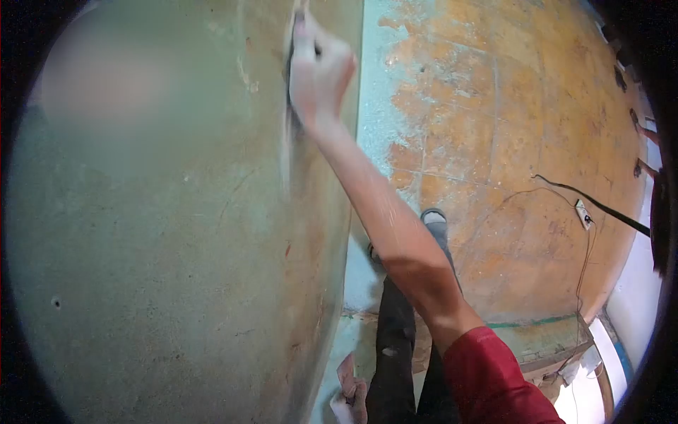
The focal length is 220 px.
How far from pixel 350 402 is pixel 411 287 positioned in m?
0.274

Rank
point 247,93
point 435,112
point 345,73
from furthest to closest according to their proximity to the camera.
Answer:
point 435,112, point 345,73, point 247,93

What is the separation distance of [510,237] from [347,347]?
3.232 feet

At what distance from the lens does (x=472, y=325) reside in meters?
0.180

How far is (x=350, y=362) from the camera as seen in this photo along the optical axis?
307mm

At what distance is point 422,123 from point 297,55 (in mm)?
724

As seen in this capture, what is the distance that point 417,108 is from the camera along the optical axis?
72.0 cm

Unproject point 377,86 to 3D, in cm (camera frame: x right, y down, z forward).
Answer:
(15.6, -52.5, 70.9)

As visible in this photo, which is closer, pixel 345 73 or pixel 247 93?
pixel 247 93

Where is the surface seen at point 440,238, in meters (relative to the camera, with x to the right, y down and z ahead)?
(0.417, 0.064, 0.799)

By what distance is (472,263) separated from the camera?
921 mm

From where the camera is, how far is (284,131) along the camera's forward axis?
20.8 centimetres

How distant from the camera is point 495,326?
39.21 inches

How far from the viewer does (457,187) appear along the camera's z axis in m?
0.805

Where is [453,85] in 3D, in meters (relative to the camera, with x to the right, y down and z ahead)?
(0.467, -0.549, 0.644)

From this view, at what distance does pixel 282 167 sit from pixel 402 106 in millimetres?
714

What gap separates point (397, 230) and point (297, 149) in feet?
0.495

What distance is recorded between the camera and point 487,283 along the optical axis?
0.945 meters

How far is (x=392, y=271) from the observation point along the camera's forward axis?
0.252m

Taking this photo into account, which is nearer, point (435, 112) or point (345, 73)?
point (345, 73)

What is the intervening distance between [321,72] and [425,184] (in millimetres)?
756

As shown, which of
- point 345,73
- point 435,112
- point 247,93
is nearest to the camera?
point 247,93
